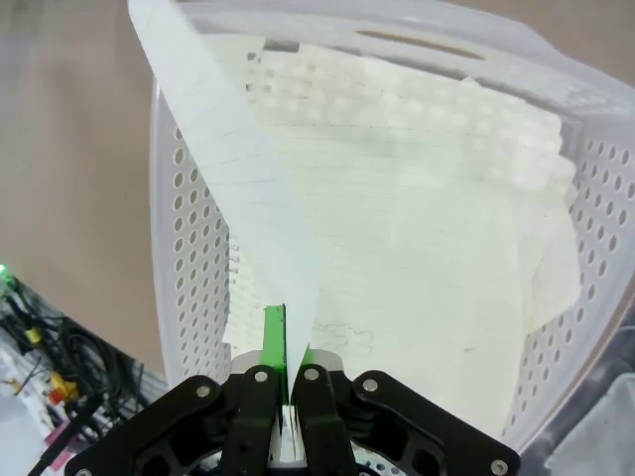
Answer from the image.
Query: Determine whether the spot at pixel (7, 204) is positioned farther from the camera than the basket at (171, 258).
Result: yep
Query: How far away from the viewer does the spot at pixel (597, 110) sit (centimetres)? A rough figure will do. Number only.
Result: 11
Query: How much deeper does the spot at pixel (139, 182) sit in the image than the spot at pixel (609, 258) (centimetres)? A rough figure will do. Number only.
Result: 14
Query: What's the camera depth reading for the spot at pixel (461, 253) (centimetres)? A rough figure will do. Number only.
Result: 18
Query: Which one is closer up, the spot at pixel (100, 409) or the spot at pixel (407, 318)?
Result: spot at pixel (407, 318)
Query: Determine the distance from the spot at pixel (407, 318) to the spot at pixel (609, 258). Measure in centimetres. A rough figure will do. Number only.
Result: 12
